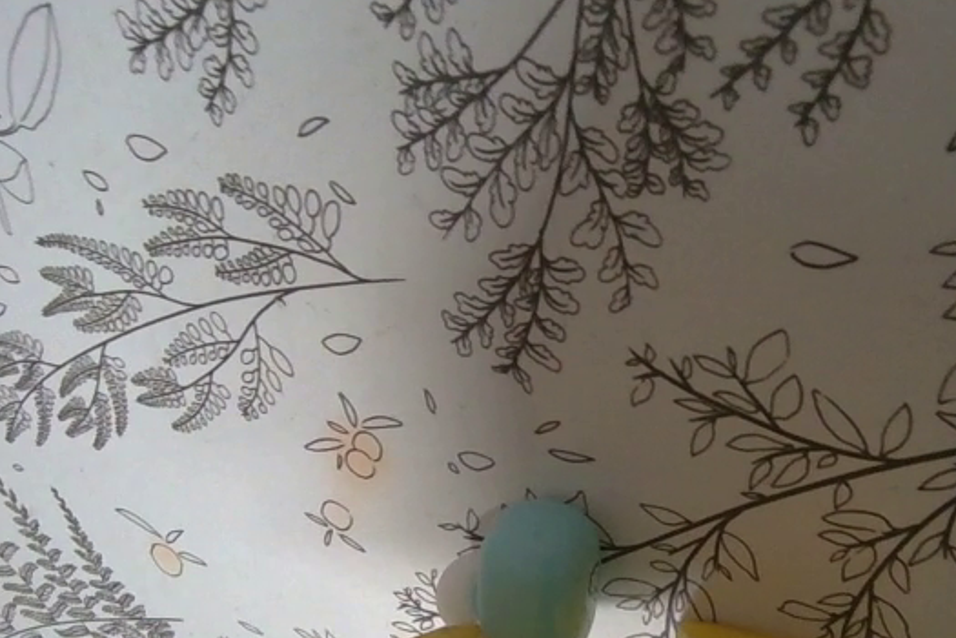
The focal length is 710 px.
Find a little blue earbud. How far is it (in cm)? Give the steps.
Pixel: (536, 586)
Edges: (475, 576), (594, 589)
Size in the image = √((594 - 475)² + (589 - 576)²) = 120 px
Physical size ≈ 1.5 cm
Depth = focal length · physical size / size in the image = 710 · 1.5 / 120 = 8.9 cm
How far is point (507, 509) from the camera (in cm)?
9.5
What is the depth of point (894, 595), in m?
0.077
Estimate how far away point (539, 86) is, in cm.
6.9
